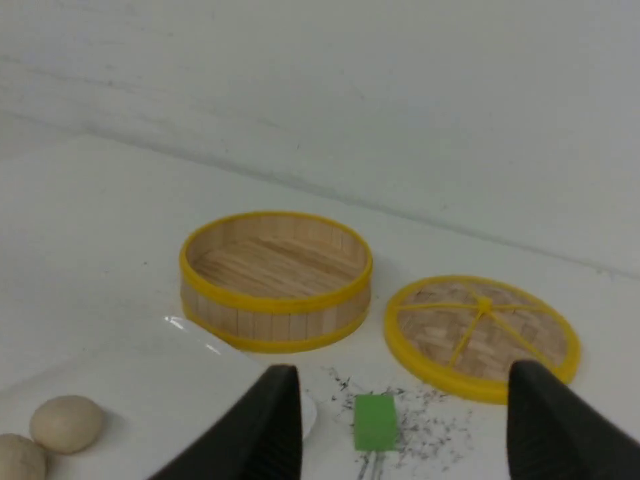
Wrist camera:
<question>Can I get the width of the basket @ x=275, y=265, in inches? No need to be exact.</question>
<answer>About 8 in.</answer>
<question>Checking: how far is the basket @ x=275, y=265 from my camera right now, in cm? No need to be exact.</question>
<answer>About 73 cm.</answer>
